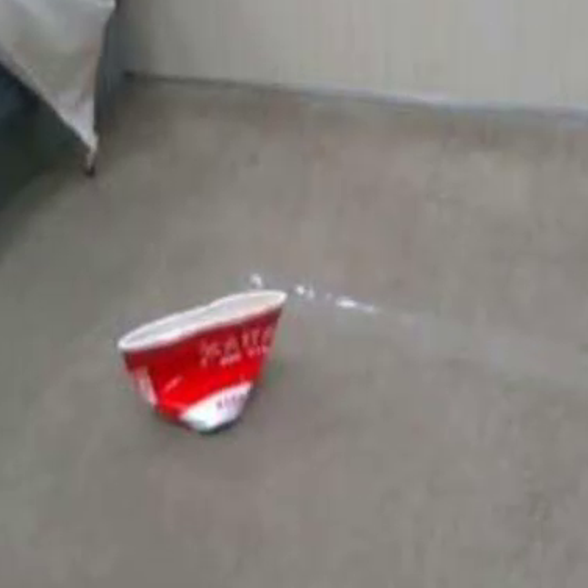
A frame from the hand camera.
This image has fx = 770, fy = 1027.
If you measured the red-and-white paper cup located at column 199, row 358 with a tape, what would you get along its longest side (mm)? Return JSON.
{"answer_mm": 128}

